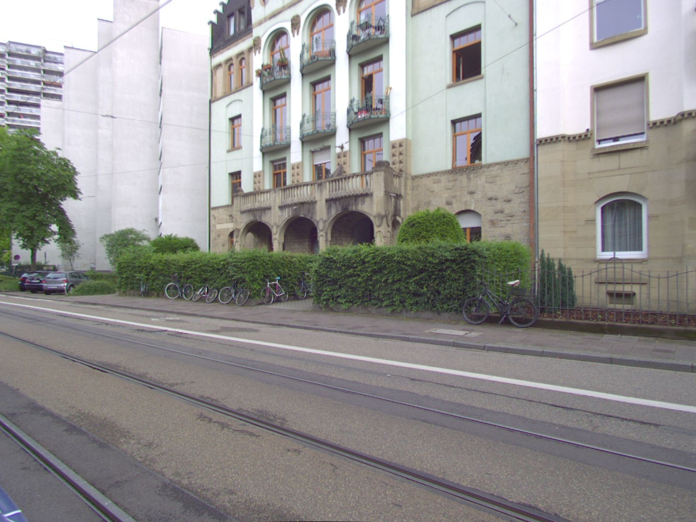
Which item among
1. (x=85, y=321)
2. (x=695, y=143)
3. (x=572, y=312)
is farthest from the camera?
(x=695, y=143)

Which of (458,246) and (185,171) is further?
(185,171)

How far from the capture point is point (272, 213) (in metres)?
21.5

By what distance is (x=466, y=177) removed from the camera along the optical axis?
17575mm

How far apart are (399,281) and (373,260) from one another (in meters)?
1.01

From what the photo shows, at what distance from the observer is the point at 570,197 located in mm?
15395

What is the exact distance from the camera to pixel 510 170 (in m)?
16.5

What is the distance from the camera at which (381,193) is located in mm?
17608

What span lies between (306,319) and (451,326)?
3.91m

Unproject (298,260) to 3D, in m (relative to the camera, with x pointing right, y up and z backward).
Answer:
(-2.09, 0.04, -18.25)

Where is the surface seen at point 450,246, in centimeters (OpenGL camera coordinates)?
(267, 36, -1159)

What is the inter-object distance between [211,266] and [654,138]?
16.2 metres

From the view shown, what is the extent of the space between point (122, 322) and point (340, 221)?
11299 millimetres

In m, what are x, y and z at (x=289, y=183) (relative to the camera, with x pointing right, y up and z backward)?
(-3.15, 4.05, -23.11)

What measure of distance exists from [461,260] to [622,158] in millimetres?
7380

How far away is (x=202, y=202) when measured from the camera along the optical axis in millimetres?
33628

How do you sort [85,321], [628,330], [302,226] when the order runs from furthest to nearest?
[302,226] > [85,321] > [628,330]

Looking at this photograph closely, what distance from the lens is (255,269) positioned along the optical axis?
16348mm

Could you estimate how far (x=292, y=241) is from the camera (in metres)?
22.7

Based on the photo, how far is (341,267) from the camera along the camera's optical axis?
45.4 ft

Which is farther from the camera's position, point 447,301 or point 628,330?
point 447,301

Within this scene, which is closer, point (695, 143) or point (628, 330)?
point (628, 330)

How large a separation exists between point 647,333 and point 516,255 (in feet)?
15.5
